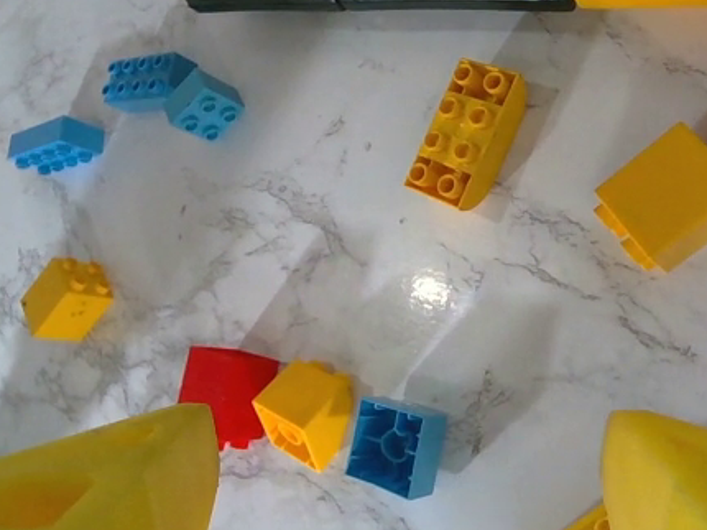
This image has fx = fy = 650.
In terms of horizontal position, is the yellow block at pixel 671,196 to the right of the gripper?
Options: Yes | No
Yes
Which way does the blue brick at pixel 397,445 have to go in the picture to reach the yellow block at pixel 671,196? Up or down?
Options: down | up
up
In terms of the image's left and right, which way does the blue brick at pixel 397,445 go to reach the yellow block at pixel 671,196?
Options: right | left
right
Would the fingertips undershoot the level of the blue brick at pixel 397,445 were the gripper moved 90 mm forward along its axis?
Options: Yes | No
Yes
